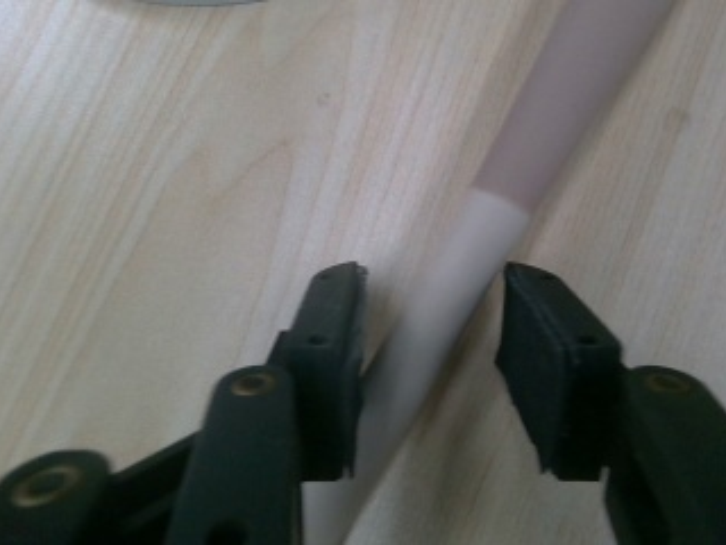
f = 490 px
How far away does point (175, 146) sit from the point where this was shot in cm? Tell me briefly. Roughly 12.7cm from the viewpoint.
How far is point (543, 453) from me, looking through this camera in cm? Tell me briefly. Estimated at 7.5cm.
Camera-to-point (162, 253) range in cm? Answer in a sentence. It's about 12.3cm away.
If I'm looking through this camera, how far away is the utensil handle at (473, 273) in cm? Answer in a sentence. The camera is 9.2cm from the utensil handle at (473, 273).
